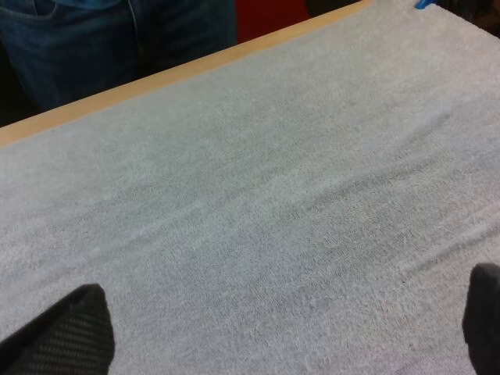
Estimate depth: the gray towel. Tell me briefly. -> About 55.5 cm from the camera.
